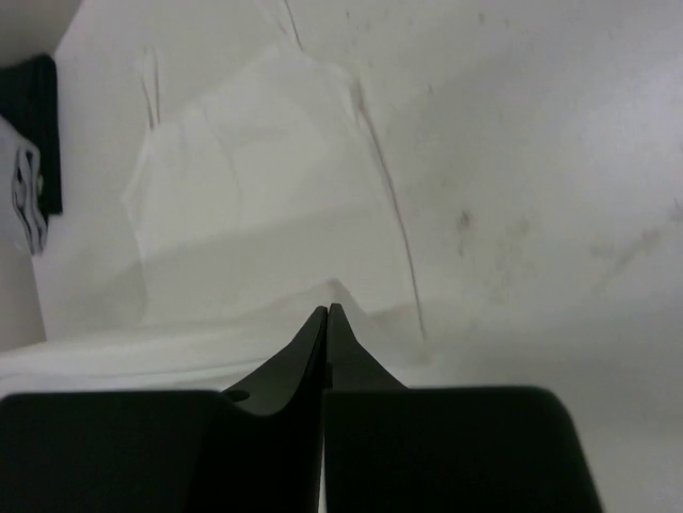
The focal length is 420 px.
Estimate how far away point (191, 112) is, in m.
0.388
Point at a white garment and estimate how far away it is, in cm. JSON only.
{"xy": [257, 197], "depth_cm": 34.1}
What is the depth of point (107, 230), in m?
0.510
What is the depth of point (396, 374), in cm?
27.2
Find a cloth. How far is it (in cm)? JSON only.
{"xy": [22, 221], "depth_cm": 60.2}
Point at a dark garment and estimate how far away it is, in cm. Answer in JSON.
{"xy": [27, 82], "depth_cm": 56.3}
